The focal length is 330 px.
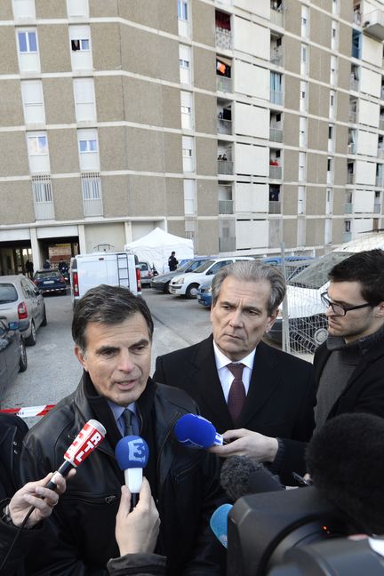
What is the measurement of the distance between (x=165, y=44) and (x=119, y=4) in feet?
10.5

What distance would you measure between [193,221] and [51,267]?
9.86 m

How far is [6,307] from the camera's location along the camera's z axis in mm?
6555

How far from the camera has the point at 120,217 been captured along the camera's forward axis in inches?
820

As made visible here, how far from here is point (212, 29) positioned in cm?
2194

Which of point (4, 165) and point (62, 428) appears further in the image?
point (4, 165)

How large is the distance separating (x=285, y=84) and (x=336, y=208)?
11467mm

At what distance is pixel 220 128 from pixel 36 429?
1019 inches

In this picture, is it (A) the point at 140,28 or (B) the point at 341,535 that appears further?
(A) the point at 140,28

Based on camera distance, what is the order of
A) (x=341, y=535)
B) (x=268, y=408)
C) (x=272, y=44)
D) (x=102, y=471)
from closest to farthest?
(x=341, y=535) < (x=102, y=471) < (x=268, y=408) < (x=272, y=44)

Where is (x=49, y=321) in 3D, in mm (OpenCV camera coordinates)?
(-4480, 1047, 10422)

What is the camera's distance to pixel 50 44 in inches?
737

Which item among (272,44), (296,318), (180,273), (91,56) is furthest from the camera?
(272,44)

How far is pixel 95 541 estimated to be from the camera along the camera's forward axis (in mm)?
1273

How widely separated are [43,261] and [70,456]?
22.7 meters

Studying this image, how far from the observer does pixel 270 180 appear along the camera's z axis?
26.2 metres

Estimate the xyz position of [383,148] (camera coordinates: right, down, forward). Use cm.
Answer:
(1950, -1425, 3378)

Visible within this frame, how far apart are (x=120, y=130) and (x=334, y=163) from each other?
19.8m

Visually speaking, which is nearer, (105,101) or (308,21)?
(105,101)

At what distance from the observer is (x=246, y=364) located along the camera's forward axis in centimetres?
198

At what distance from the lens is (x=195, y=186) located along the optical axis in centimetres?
2308

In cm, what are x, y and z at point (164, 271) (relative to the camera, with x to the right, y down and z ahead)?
(-160, -94, 1894)

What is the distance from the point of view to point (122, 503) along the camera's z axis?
98 centimetres
